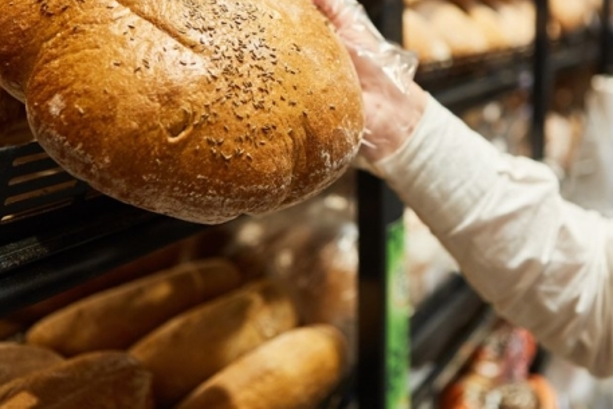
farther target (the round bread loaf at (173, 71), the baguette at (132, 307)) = the baguette
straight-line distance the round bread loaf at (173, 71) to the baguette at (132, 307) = 0.417 metres
